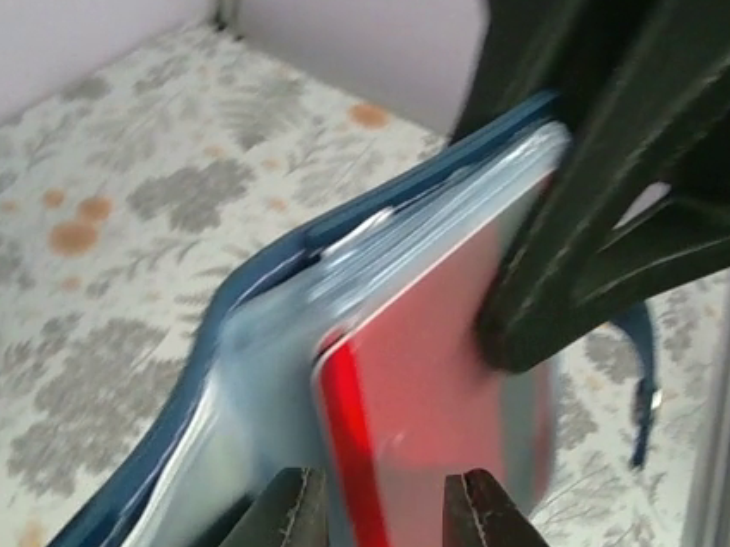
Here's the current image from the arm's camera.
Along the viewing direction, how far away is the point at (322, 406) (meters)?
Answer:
About 0.093 m from the camera.
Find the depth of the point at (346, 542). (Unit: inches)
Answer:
It's roughly 4.2 in from the lens.
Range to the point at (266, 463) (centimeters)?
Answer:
Close to 9.4 cm.
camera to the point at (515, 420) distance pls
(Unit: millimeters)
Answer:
Estimated at 136 mm.
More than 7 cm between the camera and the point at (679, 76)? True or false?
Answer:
true
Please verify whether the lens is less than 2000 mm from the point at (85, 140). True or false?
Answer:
true
